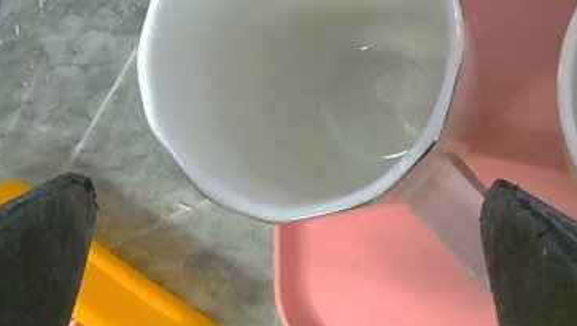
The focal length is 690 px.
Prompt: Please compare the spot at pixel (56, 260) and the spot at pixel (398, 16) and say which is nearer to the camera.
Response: The spot at pixel (56, 260)

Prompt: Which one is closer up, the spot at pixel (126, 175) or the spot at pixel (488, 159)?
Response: The spot at pixel (488, 159)

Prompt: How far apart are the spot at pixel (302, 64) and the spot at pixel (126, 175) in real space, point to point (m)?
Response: 0.110 metres

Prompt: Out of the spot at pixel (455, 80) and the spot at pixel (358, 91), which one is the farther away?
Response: The spot at pixel (358, 91)

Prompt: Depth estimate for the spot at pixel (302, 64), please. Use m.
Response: 0.246 metres

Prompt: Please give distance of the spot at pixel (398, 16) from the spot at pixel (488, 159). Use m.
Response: 0.065 metres

